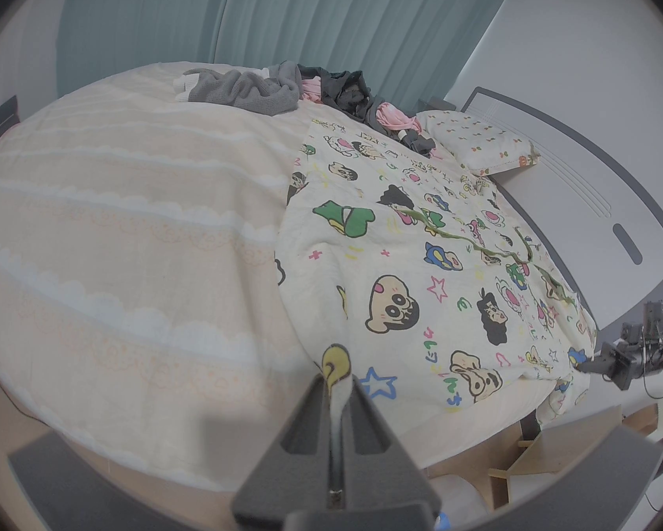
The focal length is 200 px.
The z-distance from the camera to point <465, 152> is sixty-six centimetres.
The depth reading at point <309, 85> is forty-six centimetres.
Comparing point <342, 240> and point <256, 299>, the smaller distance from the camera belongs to point <256, 299>.
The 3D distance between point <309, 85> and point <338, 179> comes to fifty centimetres.
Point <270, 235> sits fourteen centimetres from the camera.
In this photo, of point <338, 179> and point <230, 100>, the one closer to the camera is point <338, 179>.
